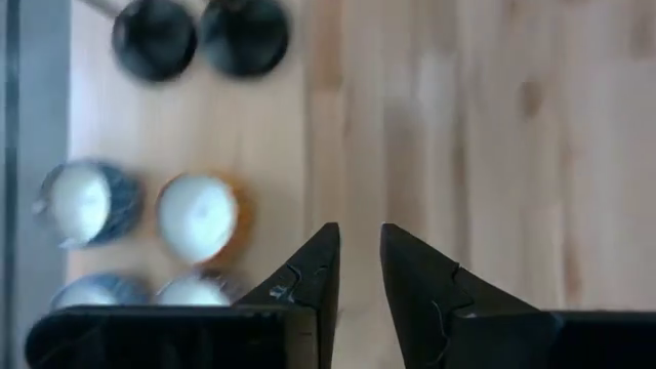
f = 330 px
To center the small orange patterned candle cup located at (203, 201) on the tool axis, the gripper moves 10 centimetres left and 3 centimetres down.
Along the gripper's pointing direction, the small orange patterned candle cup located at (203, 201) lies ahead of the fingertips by 11 centimetres.
